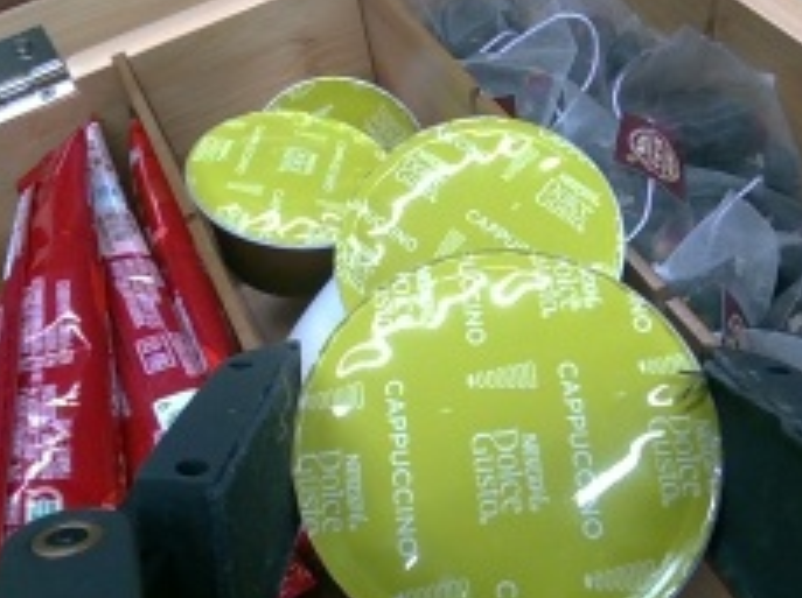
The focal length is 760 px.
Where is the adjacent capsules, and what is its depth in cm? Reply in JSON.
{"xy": [481, 190], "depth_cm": 14.3}
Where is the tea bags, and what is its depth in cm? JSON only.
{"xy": [733, 204], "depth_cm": 15.6}
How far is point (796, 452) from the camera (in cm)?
7.5
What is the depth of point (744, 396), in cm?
8.4
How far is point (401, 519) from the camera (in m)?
0.082
